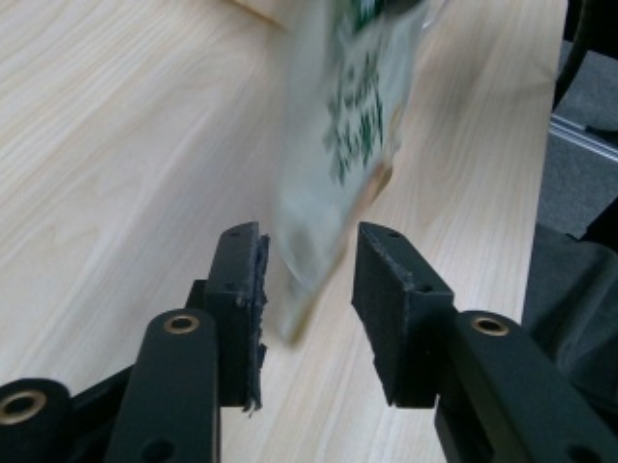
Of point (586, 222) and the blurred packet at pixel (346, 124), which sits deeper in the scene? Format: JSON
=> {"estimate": "point (586, 222)"}
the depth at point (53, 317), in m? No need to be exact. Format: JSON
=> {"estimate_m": 0.20}
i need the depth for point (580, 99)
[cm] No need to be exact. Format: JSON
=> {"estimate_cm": 144}
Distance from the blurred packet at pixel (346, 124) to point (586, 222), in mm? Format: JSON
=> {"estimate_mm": 1276}
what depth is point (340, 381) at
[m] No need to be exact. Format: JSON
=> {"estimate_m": 0.21}
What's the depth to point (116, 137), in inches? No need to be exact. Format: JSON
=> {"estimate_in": 10}
